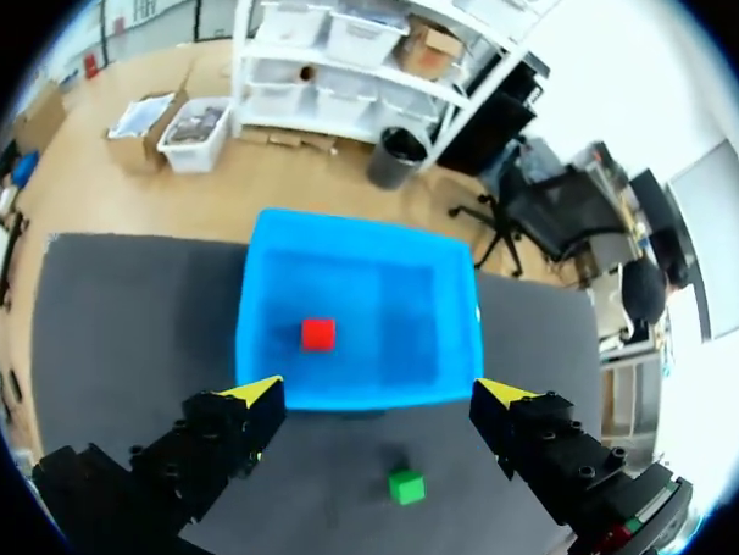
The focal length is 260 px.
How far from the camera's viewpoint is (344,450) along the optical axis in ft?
0.75

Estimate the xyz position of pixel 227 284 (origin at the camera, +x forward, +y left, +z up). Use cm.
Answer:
(25.0, 15.5, -0.7)

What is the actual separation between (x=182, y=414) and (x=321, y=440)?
15.2cm

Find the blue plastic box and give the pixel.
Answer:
[355, 397]

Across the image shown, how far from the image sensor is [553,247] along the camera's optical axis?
3.436 ft

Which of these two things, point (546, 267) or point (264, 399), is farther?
point (546, 267)

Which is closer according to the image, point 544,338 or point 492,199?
point 544,338

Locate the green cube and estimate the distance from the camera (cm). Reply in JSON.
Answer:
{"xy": [405, 487], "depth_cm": 20.6}

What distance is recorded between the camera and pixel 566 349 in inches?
15.58

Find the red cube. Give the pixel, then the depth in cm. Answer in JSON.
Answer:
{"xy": [317, 334], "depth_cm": 23.4}

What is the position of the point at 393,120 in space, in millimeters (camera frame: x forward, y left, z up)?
(1122, -113, 795)

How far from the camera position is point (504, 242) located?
1526mm

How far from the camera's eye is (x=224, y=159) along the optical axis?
1095mm

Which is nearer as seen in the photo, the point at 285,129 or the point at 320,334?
the point at 320,334

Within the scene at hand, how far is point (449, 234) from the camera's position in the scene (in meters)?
1.39

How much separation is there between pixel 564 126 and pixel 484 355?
210.1cm

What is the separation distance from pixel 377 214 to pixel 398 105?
0.61 m

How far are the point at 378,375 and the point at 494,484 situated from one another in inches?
10.72

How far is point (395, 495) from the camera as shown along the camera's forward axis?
211mm

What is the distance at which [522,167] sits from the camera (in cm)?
96.1
